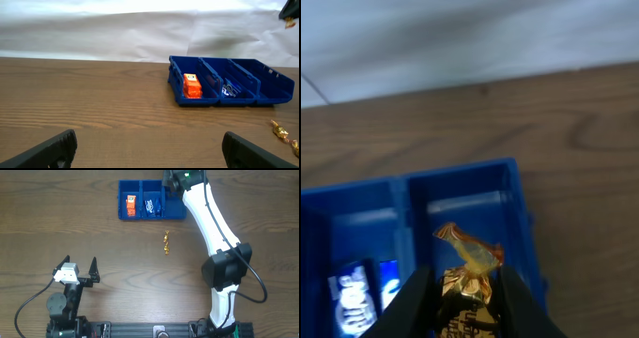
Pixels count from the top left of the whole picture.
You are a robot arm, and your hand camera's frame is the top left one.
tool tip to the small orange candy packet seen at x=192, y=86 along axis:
11.7 inches
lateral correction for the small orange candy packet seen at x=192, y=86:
4.1 inches to the right
